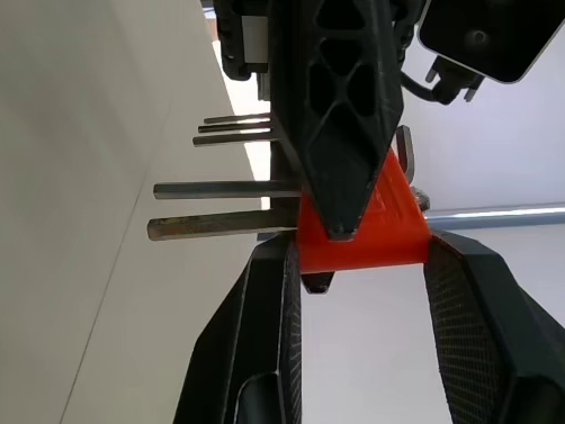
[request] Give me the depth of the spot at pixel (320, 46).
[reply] around 81 mm
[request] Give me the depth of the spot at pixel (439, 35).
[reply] around 155 mm
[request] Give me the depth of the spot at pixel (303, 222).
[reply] around 97 mm
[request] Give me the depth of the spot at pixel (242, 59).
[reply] around 127 mm
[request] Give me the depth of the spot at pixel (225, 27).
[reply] around 119 mm
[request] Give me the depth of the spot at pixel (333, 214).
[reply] around 83 mm
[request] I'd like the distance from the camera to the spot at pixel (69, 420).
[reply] around 292 mm
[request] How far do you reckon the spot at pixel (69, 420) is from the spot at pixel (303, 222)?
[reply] around 278 mm
